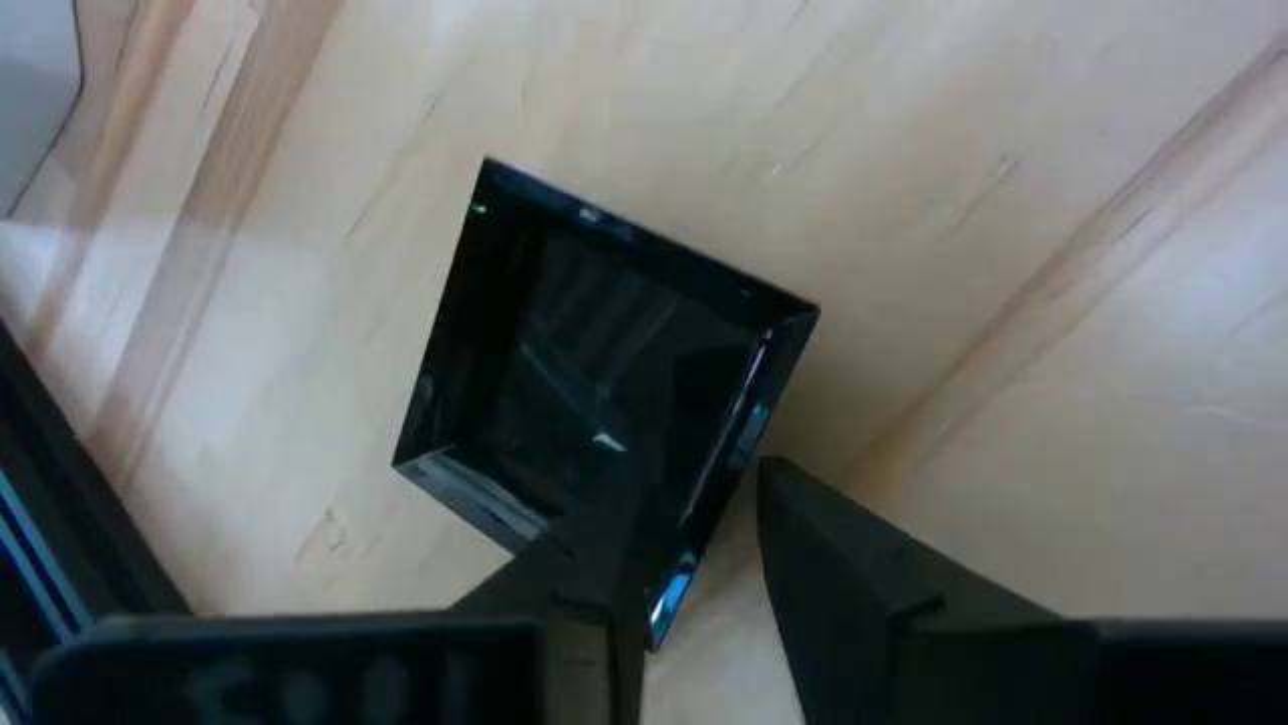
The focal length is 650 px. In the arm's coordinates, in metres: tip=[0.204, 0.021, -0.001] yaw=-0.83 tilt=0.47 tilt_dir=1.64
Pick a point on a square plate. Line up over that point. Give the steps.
Square plate: pixel (600, 468)
Spot straight below the gripper: (709, 481)
Offset right in the picture ≈ -0.018 m
Offset up in the picture ≈ 0.001 m
Picture right, in the arm's axes = (cos(yaw), sin(yaw)) = (cos(-0.83), sin(-0.83)) = (0.675, -0.738)
Picture up, in the arm's axes = (-sin(yaw), cos(yaw)) = (0.738, 0.675)
Move = offset right * picture right + offset up * picture up = -0.018 * (0.675, -0.738) + 0.001 * (0.738, 0.675) = (-0.011, 0.014) m
New position = tip + move = (0.204, 0.021) + (-0.011, 0.014) = (0.193, 0.035) m
Length of the move = sqrt((-0.011)^2 + 0.014^2) = 0.018 m
Lined up to begin with (within 0.02 m)? 0.018 < 0.02, so yes
